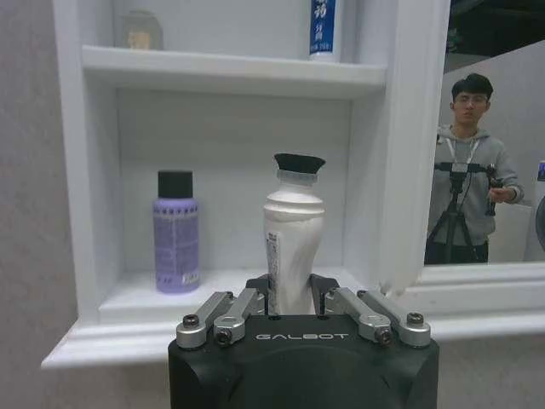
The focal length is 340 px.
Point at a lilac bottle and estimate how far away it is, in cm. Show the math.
Location: (176, 233)
Edges: (175, 171), (177, 292)
Apparent size = sqrt((177 - 175)^2 + (292 - 171)^2) = 121 px
Physical size ≈ 11.9 cm
Distance = focal length * physical size / apparent size = 340 * 11.9 / 121 = 33.4 cm
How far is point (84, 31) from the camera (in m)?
0.273
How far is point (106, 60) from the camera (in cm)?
26.9
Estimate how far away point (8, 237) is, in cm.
36.8
